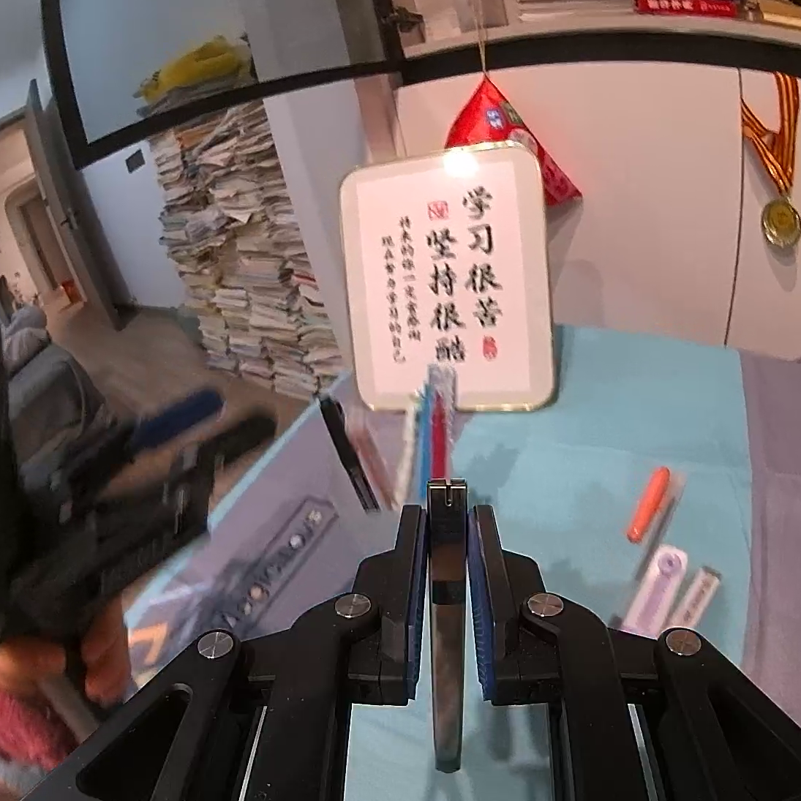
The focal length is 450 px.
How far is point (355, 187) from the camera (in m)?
0.39
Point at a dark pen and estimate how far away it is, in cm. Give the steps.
Pixel: (333, 415)
Edge pixels: (325, 395), (370, 512)
Span in the image = sqrt((370 - 325)^2 + (512 - 395)^2) = 125 px
Actual span ≈ 7.6 cm
Distance = focal length * actual span / span in the image = 450 * 7.6 / 125 = 27.4 cm
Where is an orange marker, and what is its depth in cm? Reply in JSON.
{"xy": [659, 484], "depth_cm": 30.2}
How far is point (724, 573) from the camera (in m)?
0.24
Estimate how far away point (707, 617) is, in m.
0.23
